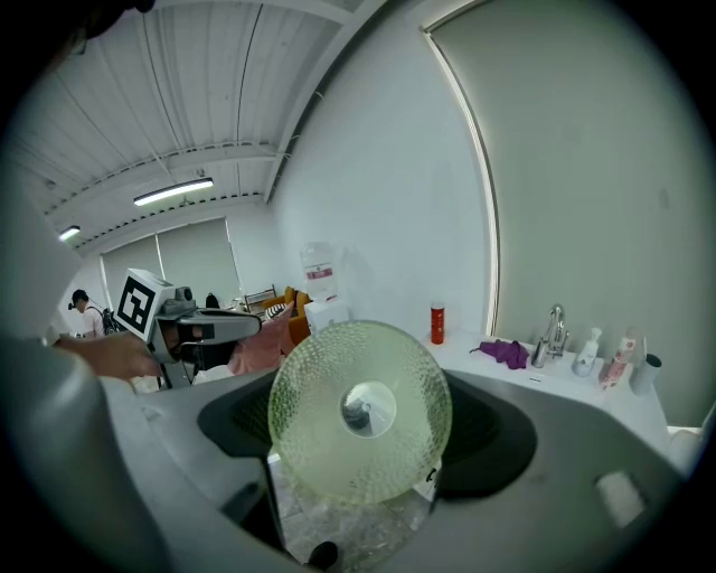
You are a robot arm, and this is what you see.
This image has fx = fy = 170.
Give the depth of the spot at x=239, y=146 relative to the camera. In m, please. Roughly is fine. 1.55
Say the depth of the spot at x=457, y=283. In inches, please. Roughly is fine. 27
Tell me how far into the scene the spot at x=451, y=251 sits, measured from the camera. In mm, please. 667
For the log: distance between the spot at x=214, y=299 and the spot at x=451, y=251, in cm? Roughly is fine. 435
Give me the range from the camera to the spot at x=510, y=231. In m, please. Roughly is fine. 0.54
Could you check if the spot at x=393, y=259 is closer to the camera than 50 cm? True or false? false
